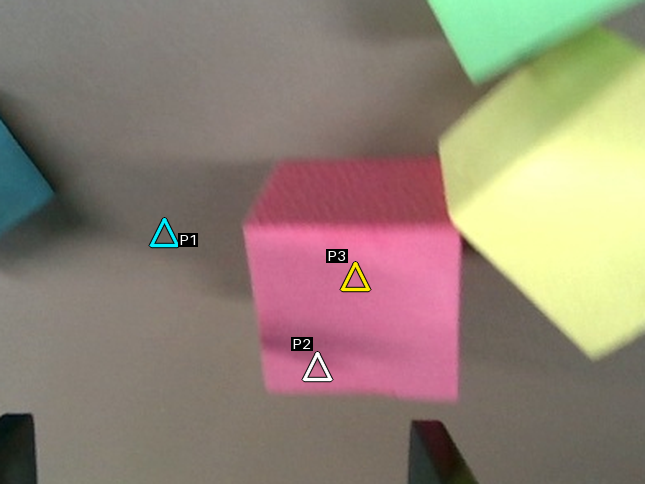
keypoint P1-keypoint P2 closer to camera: keypoint P2
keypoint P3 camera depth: 184 mm
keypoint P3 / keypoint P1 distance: 102 mm
